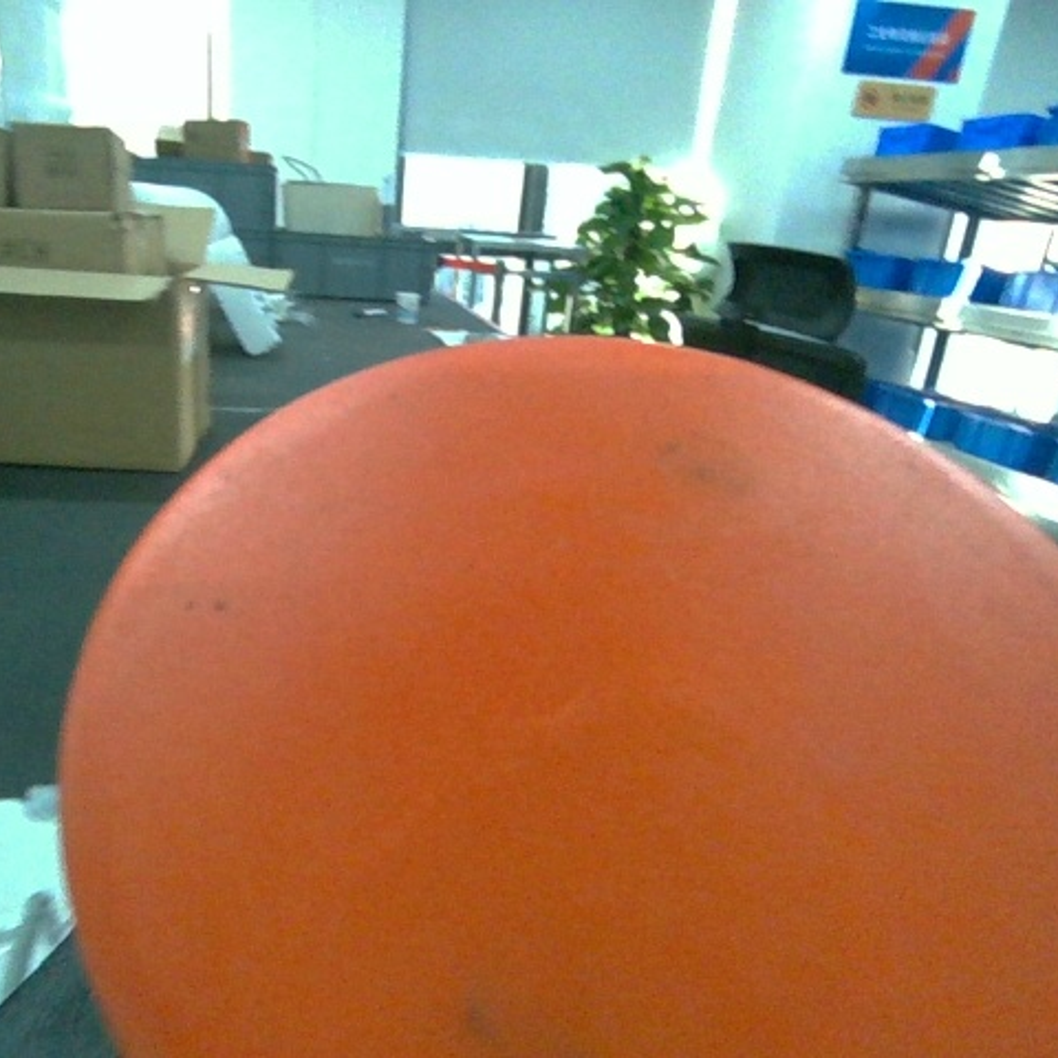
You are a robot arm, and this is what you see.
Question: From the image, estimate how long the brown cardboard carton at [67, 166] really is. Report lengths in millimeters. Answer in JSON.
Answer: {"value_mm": 136}

